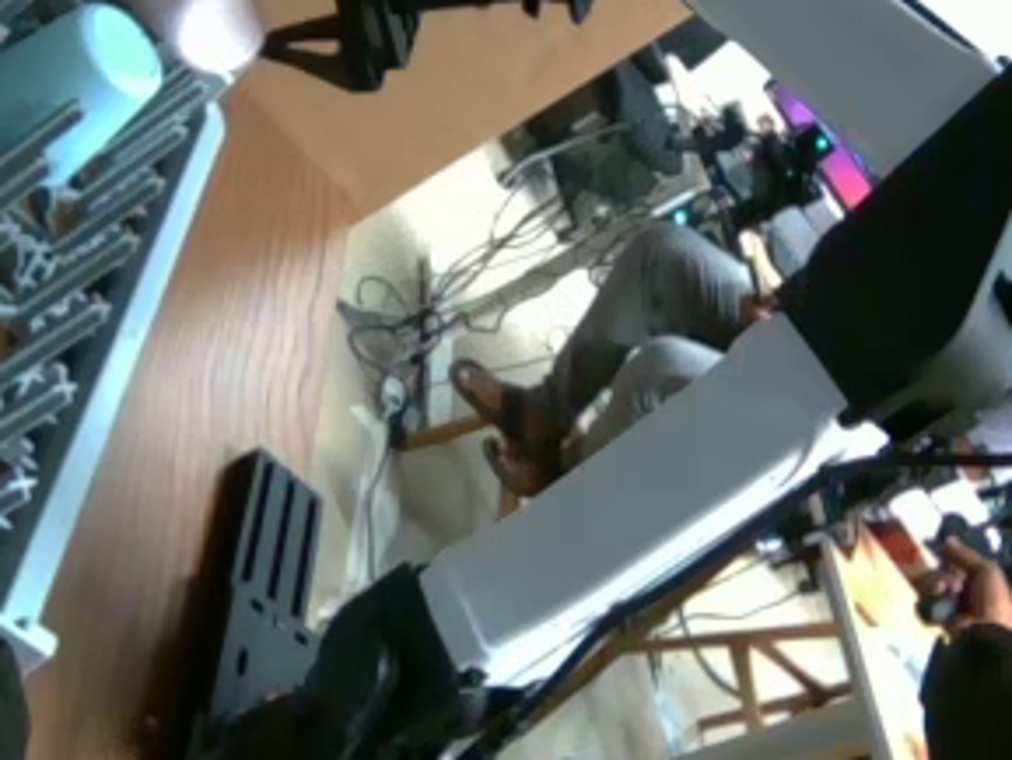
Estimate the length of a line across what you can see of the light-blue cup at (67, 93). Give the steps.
Actual span ~ 6.9 cm
Endpoints: (17, 43), (111, 137)
Span in the image = sqrt((111 - 17)**2 + (137 - 43)**2) = 133 px
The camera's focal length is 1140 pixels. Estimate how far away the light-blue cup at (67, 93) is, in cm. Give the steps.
Distance = focal length * actual span / span in the image = 1140 * 6.9 / 133 = 59.1 cm
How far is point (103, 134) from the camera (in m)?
0.595
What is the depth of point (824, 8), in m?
0.507
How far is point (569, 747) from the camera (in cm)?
222.6
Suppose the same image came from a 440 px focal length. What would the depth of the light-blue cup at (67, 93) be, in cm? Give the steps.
Distance = focal length * actual span / span in the image = 440 * 6.9 / 133 = 22.8 cm
